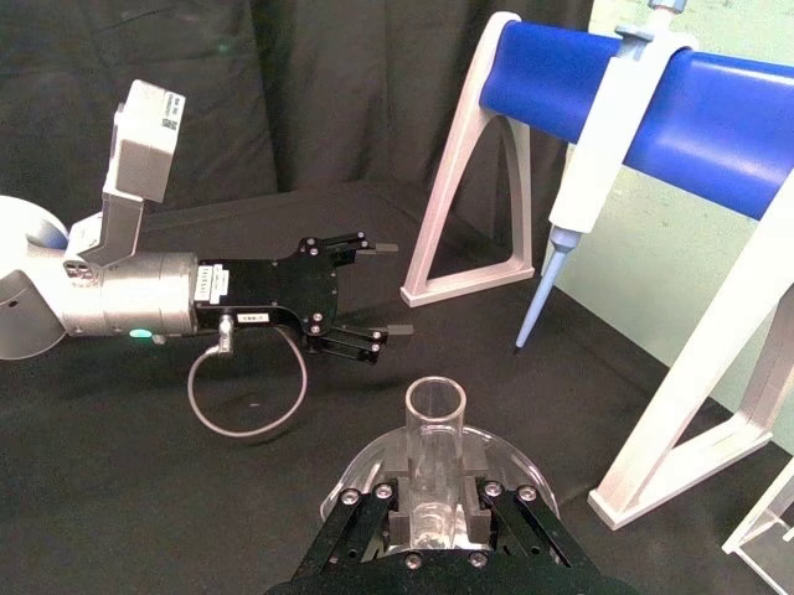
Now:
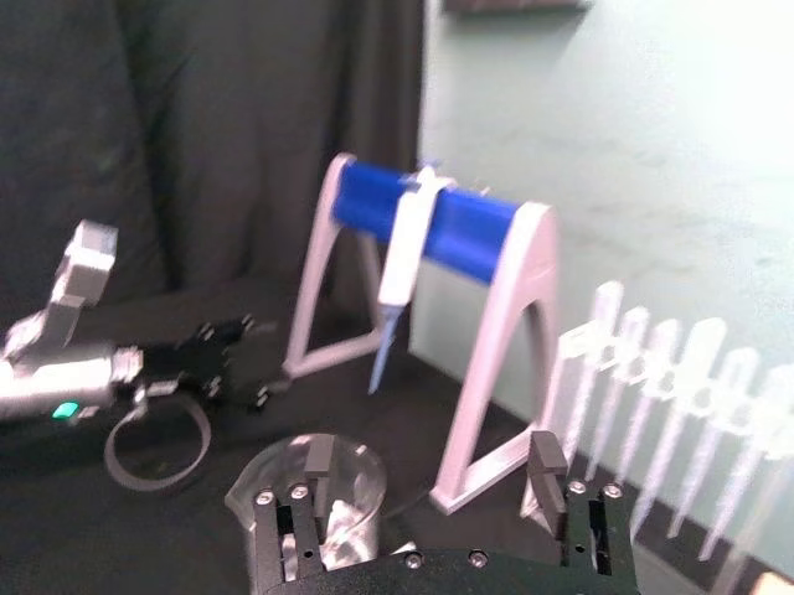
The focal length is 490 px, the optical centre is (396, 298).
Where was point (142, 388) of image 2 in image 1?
[227, 319]
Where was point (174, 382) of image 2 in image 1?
[266, 313]
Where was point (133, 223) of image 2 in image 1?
[240, 108]
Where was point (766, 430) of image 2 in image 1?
out of view
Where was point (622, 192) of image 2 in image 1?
out of view
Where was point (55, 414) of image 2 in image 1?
[132, 334]
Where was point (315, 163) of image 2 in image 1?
[454, 41]
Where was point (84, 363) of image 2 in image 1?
[158, 280]
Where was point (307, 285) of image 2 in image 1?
[438, 195]
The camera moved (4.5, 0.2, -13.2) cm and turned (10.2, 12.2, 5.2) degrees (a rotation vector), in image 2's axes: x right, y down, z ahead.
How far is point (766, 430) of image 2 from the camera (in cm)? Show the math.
Match in image 1: out of view, so can't triangulate
Depth ≈ 29.3 cm
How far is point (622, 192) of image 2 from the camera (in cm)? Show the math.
Match in image 1: out of view, so can't triangulate
Depth ≈ 72.7 cm
